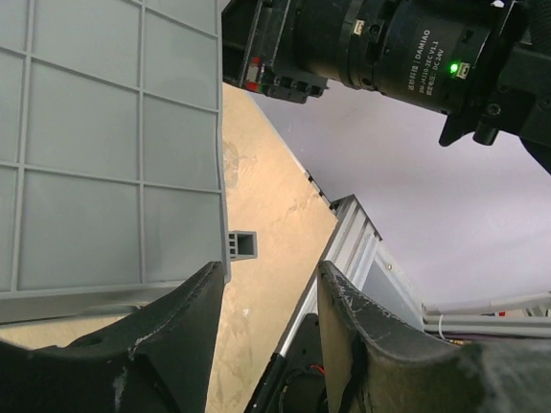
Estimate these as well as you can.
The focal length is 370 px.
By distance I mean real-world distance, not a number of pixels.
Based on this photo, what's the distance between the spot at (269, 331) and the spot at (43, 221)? 0.326 metres
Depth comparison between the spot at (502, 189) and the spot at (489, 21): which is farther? the spot at (502, 189)
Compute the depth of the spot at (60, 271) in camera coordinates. 0.153 metres
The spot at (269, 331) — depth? 0.435 metres
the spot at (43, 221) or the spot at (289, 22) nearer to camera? the spot at (43, 221)
